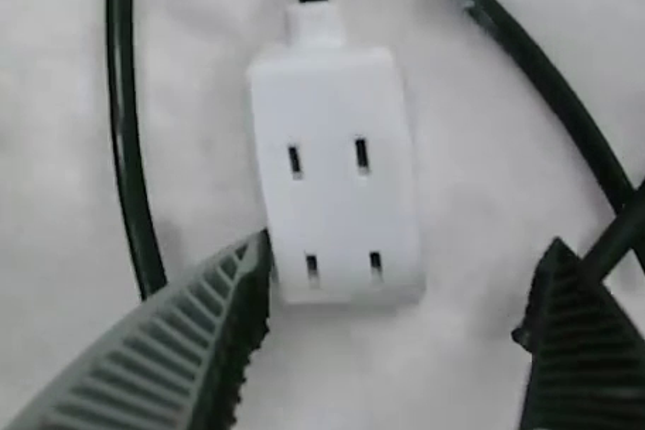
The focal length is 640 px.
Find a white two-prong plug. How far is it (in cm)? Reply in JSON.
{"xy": [328, 101], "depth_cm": 12.2}
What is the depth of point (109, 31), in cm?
12.5
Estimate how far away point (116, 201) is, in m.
0.140
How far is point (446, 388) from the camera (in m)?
0.150
